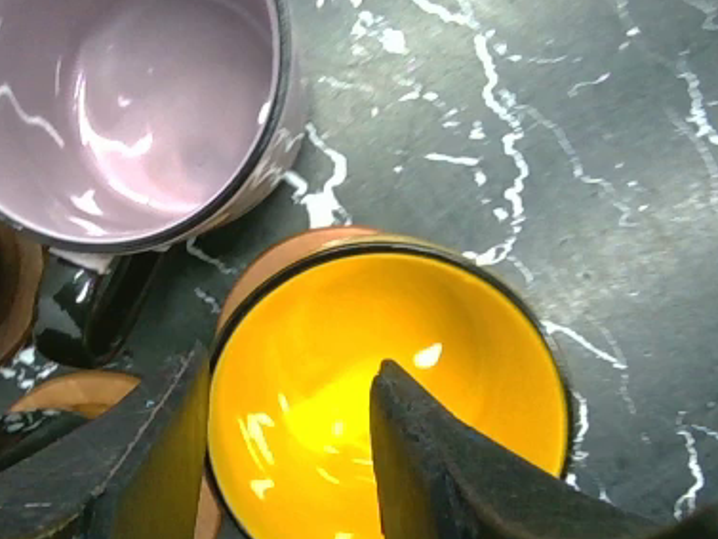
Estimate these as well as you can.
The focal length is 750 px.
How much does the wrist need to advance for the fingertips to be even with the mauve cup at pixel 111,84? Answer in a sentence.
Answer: Along where the gripper points, the separation between its tips and the mauve cup at pixel 111,84 is 0.133 m.
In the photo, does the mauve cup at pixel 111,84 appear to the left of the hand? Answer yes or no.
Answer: yes
